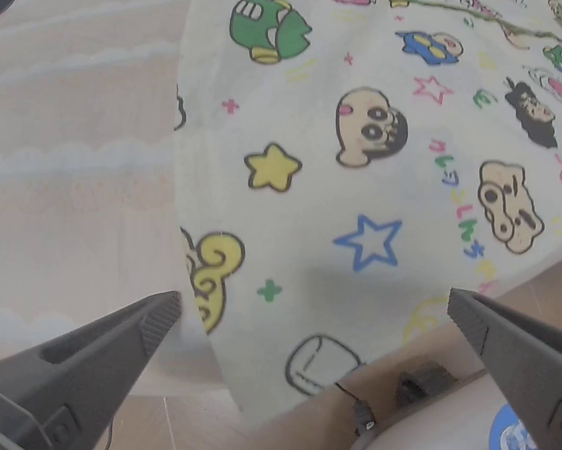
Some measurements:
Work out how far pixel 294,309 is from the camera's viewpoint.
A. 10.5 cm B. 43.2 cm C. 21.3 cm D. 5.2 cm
A
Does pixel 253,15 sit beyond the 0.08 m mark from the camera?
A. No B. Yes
B
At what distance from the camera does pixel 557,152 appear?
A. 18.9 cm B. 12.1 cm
B
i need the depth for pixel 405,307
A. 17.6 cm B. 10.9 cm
B
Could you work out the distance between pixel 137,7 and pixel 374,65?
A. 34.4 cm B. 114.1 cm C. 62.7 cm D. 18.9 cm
D
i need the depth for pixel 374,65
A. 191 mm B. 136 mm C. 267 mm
B
